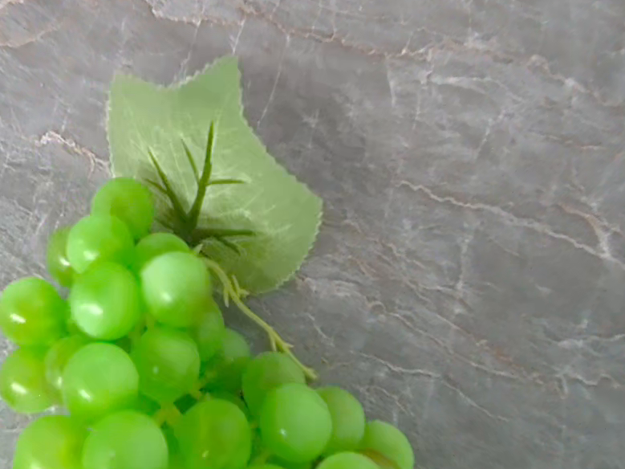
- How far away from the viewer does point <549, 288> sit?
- 0.200 m
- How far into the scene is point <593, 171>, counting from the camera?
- 0.214 m
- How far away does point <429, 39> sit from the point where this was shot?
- 0.216 m
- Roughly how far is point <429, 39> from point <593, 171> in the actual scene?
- 0.071 m
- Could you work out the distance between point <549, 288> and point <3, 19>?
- 0.216 m
